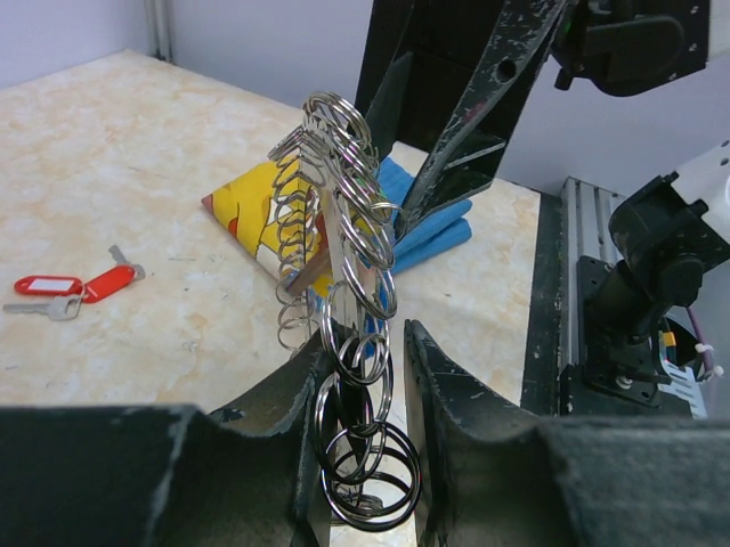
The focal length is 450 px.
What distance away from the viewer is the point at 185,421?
37 millimetres

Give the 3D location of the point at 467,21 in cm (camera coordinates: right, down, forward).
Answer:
(4.2, -11.2, 19.5)

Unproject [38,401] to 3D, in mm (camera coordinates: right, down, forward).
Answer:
(-227, 87, 301)

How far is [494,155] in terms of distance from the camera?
21.4cm

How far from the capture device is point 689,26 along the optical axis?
0.771 feet

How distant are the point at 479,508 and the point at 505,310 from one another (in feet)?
1.37

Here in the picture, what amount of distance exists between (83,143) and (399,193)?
14.83 inches

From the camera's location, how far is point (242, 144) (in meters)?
0.59

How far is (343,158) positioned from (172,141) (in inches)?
20.16

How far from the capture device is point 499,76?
177mm

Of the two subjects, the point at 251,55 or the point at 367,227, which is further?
the point at 251,55

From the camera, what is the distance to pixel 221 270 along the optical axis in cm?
41.7

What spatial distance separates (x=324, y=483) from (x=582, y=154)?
27.69 inches

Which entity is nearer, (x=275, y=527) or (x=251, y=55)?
(x=275, y=527)

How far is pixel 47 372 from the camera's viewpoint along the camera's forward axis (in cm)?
31.3

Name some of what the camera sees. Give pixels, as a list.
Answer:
- loop-fringed grey metal keyring [348,291]

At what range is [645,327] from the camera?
42.4 centimetres
